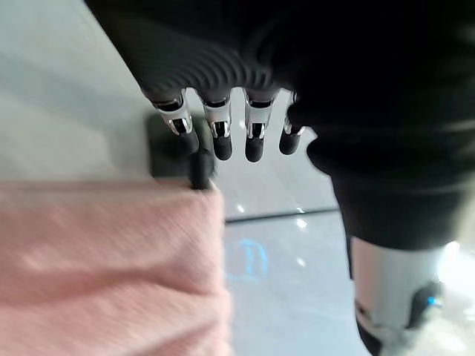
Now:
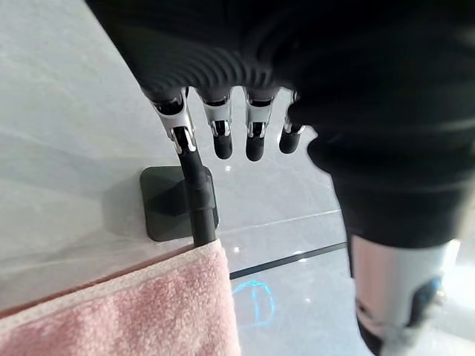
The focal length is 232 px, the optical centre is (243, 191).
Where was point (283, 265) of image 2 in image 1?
[270, 218]
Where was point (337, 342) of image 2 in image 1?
[309, 289]
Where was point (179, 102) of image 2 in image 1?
on the gripper
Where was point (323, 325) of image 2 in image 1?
[299, 274]
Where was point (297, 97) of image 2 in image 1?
on the gripper
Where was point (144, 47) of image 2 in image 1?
on the gripper
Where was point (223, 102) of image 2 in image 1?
on the gripper
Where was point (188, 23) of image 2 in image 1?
on the gripper
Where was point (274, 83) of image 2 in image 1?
on the gripper
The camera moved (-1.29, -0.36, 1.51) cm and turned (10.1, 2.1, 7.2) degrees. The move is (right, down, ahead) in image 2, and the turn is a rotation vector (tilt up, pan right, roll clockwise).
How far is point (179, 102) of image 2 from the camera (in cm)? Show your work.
In image 1: it moves with the camera, so can't triangulate
Depth by eye ≈ 10.4 cm
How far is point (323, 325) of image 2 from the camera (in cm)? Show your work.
In image 1: (299, 274)
Lens distortion: small
With the camera's turn undone = (299, 274) rotated by (-10.1, -2.1, -7.2) degrees = (308, 315)
Parallax in x = 308 - 323 = -15 px
Pixels from centre = 308 - 243 = 65 px
Depth = (focal length · move right - pixels from centre · move ahead) / parallax = (232 · (-1.29) - 65 · 1.51) / (-15) = (-299.28 - 98.15) / (-15) = -397.43 / (-15) = 26.5 cm
